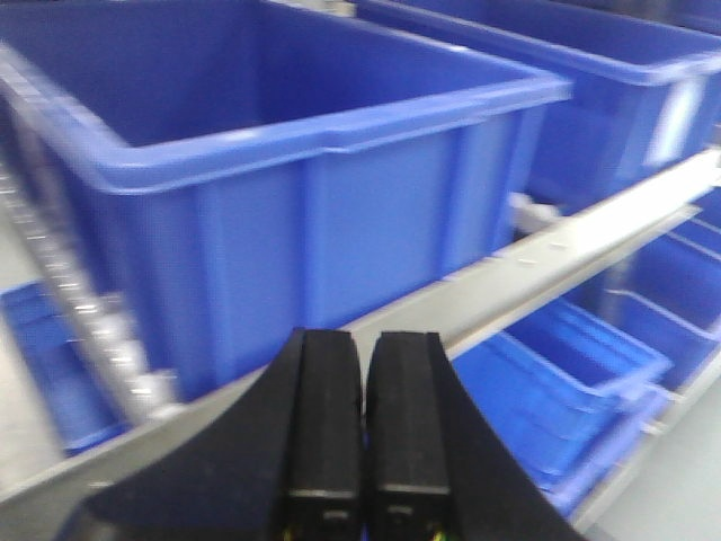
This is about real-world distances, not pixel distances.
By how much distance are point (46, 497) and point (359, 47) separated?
47.9cm

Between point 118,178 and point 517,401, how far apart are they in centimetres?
76.3

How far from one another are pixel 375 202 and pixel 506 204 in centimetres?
16.6

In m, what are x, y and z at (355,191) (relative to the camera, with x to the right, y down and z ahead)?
(0.006, -0.034, 0.347)

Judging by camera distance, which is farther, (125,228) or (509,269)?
(509,269)

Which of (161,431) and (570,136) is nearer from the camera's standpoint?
(161,431)

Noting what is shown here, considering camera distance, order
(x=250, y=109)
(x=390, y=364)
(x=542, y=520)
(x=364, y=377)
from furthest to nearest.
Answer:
(x=250, y=109), (x=364, y=377), (x=390, y=364), (x=542, y=520)

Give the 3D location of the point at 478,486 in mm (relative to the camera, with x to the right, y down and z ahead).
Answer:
(17, 31, 73)

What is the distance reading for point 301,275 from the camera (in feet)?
1.121

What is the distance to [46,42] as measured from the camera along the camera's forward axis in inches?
23.13

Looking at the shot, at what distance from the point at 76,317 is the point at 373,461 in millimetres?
419

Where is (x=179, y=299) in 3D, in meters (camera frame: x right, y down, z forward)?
(-0.087, 0.028, 0.294)

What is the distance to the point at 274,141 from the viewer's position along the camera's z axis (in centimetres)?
28.9

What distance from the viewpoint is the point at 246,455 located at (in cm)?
7.5

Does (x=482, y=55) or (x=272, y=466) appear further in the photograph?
(x=482, y=55)

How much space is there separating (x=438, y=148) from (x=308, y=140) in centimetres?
11.2

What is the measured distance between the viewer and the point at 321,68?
638 mm

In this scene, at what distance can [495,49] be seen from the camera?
0.601m

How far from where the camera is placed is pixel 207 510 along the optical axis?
6.2cm

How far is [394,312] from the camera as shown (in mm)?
428

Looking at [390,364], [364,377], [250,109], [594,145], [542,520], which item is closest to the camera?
[542,520]

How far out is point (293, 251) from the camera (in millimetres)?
326

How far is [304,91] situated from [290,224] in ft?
1.200
